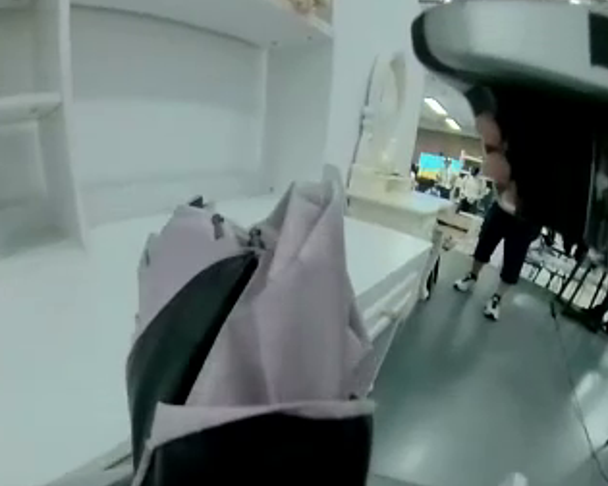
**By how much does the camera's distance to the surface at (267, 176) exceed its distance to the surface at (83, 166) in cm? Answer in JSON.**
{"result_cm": 48.9}

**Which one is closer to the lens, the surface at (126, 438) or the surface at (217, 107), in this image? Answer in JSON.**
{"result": "surface at (126, 438)"}

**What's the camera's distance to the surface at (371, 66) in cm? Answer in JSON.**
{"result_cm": 154.1}

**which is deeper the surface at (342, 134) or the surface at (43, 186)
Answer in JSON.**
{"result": "surface at (342, 134)"}

